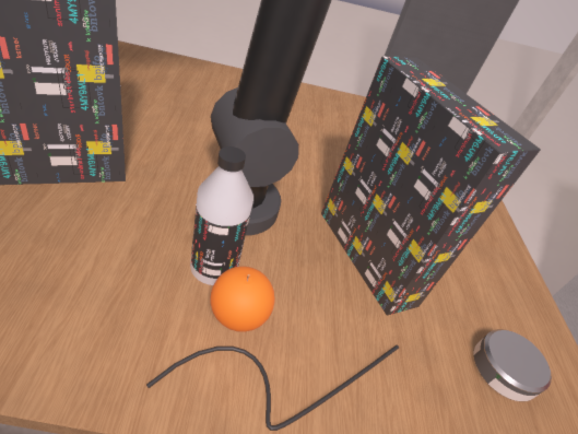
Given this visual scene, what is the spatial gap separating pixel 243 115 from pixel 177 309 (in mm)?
263

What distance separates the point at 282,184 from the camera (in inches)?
29.23

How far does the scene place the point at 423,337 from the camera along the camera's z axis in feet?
1.870

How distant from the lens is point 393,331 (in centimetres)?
56.5

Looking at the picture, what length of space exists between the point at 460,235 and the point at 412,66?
8.59 inches

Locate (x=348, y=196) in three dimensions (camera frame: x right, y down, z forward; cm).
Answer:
(9.0, -3.2, 62.7)

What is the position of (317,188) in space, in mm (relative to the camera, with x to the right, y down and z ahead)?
(52, -53, 757)

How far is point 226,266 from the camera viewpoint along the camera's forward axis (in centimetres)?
52.7

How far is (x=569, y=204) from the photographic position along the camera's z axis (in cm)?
227.3

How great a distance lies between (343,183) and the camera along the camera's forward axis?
2.075 ft

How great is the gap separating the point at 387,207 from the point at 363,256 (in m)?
0.098

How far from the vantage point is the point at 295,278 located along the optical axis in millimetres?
592

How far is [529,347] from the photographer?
555mm

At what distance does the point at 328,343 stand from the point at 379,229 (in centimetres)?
16.9

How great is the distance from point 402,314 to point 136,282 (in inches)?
14.63

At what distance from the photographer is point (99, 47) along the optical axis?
0.497 meters

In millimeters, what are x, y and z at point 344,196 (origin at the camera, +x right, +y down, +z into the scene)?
(86, -32, 634)

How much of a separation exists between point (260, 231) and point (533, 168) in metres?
2.401
